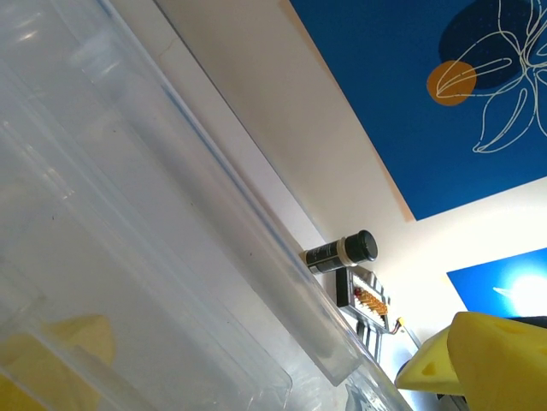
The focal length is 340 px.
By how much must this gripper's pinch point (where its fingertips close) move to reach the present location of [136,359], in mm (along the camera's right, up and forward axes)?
(-102, -77, 149)

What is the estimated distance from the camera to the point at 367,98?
0.501 meters

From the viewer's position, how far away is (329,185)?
0.593m

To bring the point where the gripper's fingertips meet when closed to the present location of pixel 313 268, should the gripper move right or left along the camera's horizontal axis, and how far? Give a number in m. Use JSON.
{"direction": "right", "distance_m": 0.054}

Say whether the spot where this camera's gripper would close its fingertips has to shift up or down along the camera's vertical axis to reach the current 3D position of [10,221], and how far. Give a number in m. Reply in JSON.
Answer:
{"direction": "up", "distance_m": 0.024}

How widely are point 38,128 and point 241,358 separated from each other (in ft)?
0.861

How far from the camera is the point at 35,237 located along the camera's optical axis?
0.734 feet

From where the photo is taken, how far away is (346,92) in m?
0.505

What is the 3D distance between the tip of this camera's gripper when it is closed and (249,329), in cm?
26.8

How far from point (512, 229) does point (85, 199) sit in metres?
0.602

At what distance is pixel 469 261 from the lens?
0.594m

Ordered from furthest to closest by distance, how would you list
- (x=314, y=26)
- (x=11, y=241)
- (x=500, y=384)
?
1. (x=314, y=26)
2. (x=11, y=241)
3. (x=500, y=384)

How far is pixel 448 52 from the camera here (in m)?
0.442

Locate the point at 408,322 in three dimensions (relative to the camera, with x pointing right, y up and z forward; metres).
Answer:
(0.287, -0.249, 0.711)

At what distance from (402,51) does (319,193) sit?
0.258 m

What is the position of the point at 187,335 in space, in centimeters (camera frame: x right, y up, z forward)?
(-7.3, -11.1, 28.5)

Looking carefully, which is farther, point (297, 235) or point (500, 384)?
point (297, 235)

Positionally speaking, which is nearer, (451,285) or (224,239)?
(224,239)

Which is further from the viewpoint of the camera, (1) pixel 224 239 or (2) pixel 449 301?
(2) pixel 449 301

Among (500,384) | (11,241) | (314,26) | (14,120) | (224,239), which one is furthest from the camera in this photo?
(314,26)

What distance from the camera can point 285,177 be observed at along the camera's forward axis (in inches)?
23.96

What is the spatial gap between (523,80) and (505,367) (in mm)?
494

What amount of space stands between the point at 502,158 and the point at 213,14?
478 millimetres

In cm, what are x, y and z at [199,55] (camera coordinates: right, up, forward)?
(-11.9, 23.9, 53.4)

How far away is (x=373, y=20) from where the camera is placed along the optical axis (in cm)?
44.7

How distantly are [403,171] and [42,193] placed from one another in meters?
0.486

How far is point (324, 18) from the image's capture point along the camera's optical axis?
46.2cm
